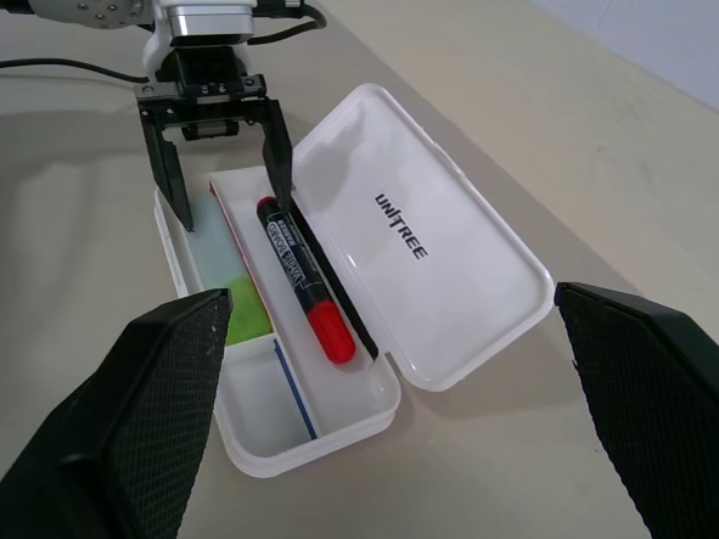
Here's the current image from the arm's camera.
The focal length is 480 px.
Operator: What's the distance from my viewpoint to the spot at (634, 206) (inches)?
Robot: 16.7
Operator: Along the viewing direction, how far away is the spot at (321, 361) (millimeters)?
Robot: 258
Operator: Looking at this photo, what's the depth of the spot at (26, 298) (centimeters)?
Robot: 25.4
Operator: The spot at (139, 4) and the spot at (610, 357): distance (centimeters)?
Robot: 31.6
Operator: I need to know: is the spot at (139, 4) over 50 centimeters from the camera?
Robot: no
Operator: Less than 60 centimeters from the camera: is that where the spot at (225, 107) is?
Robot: yes
